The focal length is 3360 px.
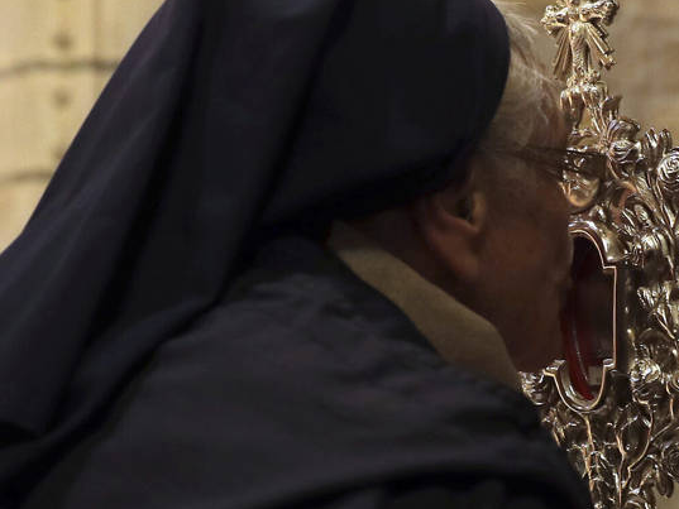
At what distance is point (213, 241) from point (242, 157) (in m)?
0.07

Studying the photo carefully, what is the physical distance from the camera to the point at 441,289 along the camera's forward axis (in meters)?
2.54

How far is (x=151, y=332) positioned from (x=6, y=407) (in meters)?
0.13

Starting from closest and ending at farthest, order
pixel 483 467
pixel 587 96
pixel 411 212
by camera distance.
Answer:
pixel 483 467
pixel 411 212
pixel 587 96

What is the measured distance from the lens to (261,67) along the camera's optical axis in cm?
235

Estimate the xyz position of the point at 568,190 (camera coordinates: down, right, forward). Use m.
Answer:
(-0.07, 0.24, 3.54)

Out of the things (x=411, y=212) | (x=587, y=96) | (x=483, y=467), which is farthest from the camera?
(x=587, y=96)

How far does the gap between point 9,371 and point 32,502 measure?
0.09m

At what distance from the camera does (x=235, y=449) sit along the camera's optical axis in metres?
2.12

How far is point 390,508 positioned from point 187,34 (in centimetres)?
45

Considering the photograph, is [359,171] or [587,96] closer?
[359,171]

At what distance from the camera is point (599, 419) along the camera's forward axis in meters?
3.65

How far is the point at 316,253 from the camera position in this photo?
2352 mm

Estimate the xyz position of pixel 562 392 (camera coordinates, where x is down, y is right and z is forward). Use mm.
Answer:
(153, 247, 3728)

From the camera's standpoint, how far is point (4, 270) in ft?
7.80

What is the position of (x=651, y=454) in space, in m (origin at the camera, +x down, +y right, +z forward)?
(0.21, 0.34, 3.60)

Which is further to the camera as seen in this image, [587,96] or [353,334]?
[587,96]

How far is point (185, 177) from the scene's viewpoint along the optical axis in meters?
2.35

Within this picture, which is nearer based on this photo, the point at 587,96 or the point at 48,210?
the point at 48,210

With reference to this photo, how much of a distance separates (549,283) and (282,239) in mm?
512

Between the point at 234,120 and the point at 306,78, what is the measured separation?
58mm

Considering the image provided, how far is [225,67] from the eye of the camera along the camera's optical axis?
2.38m

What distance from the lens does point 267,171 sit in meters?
2.31
